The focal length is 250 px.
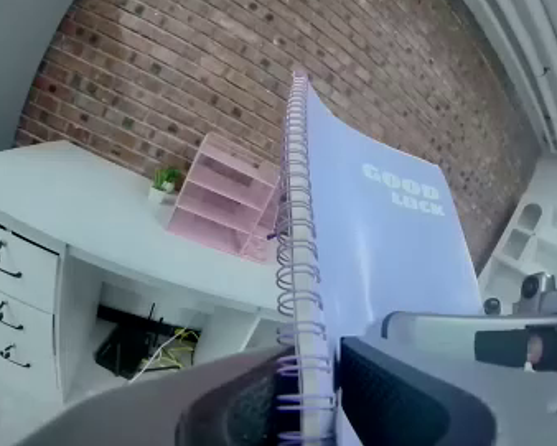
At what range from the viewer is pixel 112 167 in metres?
0.884

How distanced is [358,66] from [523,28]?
123.3 cm

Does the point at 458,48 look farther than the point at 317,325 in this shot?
Yes

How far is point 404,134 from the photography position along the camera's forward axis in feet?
3.940

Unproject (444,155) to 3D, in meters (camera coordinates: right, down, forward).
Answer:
(1.038, -0.436, 1.326)

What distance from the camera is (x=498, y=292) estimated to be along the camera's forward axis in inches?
65.39

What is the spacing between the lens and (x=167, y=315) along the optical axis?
1125 millimetres

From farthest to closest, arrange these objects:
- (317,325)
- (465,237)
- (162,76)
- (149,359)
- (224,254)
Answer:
(465,237) > (149,359) > (162,76) > (224,254) > (317,325)

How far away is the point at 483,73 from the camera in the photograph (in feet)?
3.842

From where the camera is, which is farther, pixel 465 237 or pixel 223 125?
pixel 465 237

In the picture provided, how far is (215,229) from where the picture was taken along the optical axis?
83.1cm

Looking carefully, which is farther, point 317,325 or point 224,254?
point 224,254

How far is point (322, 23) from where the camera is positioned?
900 mm

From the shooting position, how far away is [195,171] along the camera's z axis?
2.207 ft

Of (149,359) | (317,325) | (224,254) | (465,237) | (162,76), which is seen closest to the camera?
(317,325)

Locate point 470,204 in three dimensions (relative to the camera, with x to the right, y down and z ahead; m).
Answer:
(1.472, -0.139, 1.566)

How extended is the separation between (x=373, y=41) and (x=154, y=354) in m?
1.771

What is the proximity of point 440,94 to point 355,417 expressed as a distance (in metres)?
1.639

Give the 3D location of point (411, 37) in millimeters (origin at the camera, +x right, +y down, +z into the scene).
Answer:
(659, -992, 995)

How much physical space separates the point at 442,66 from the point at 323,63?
30.67 inches

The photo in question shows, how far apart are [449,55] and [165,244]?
1.709m

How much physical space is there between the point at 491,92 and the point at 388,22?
40.51 inches

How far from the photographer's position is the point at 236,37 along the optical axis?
0.860m
